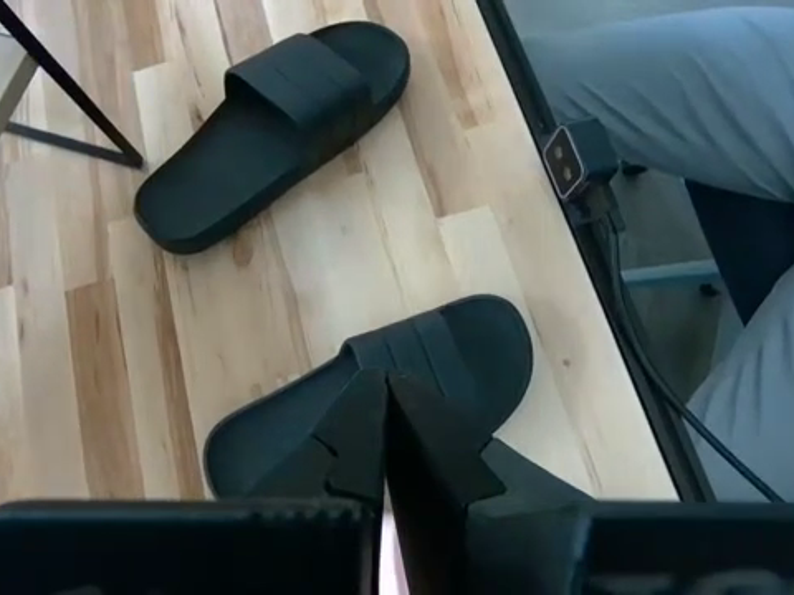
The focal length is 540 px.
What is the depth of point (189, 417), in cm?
40.7
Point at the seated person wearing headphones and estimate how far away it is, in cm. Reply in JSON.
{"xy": [723, 91], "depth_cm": 57.9}
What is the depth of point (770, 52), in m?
0.570
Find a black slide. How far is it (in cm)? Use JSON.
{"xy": [311, 91], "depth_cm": 40.0}
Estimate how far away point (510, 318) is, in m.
0.372
